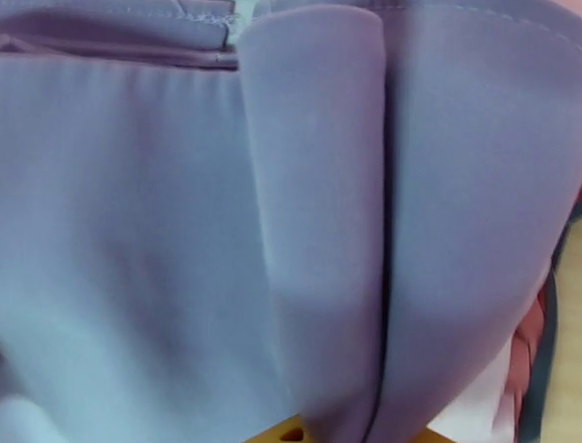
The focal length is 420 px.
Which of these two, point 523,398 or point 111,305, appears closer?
point 111,305

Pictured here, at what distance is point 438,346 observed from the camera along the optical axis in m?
0.070

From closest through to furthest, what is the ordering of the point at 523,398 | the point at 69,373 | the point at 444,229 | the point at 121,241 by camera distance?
the point at 444,229 → the point at 121,241 → the point at 69,373 → the point at 523,398

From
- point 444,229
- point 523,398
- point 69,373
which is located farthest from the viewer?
point 523,398

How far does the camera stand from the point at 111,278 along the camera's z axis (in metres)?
0.109

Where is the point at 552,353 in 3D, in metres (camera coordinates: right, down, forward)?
(0.160, 0.083, 0.212)

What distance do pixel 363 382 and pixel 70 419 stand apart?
0.437 feet

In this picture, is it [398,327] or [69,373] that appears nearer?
[398,327]

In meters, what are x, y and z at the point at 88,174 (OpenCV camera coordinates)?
(-0.056, -0.013, 0.105)

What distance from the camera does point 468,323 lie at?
7.0cm

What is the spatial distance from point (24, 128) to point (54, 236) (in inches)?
1.41

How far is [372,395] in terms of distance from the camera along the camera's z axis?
0.074 m

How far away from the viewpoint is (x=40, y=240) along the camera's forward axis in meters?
0.114

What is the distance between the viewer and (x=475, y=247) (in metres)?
0.067

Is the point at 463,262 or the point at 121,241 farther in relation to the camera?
the point at 121,241

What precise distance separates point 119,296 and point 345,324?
0.070m

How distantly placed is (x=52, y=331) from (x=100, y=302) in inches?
1.33

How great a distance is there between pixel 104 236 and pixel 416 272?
8.3 cm

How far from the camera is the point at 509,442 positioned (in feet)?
0.666

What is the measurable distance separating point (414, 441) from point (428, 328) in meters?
0.024

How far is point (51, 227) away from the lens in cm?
11.1

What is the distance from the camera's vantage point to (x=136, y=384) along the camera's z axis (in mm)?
116

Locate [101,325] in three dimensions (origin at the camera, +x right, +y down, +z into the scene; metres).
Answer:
(-0.058, 0.031, 0.114)
